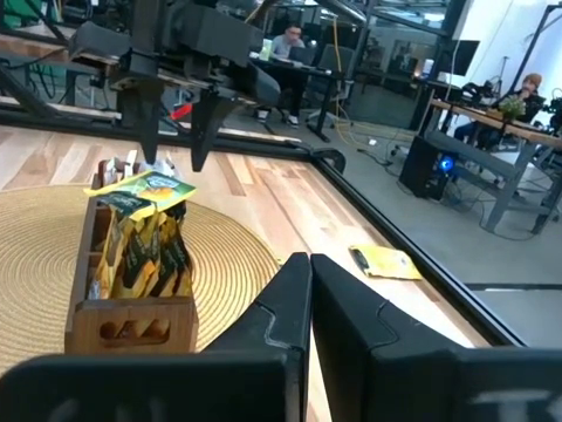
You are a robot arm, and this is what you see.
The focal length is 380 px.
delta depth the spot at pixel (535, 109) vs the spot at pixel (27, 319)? By about 286 centimeters.
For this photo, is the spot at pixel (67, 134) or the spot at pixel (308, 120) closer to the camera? The spot at pixel (67, 134) is the nearer one.
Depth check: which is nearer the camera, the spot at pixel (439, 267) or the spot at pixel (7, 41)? the spot at pixel (439, 267)
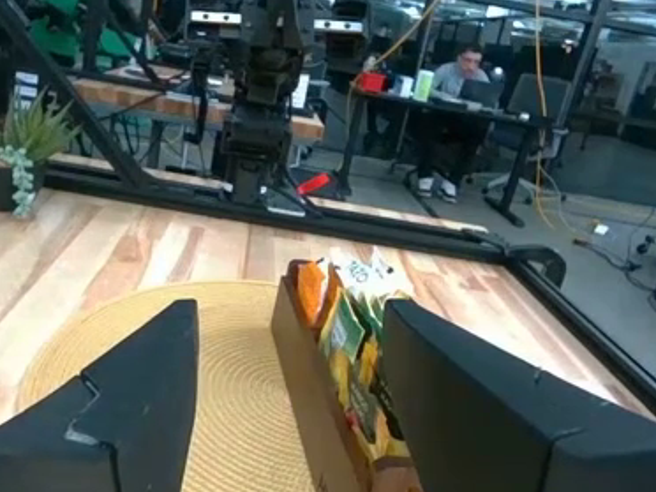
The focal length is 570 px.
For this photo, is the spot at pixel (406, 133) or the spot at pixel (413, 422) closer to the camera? The spot at pixel (413, 422) is the nearer one.
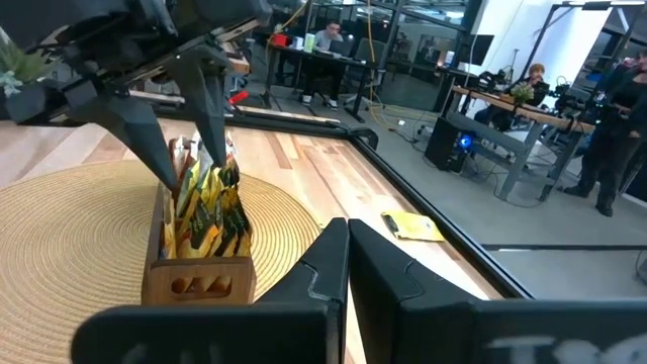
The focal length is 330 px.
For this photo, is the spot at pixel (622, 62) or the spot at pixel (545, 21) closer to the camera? The spot at pixel (622, 62) is the nearer one.
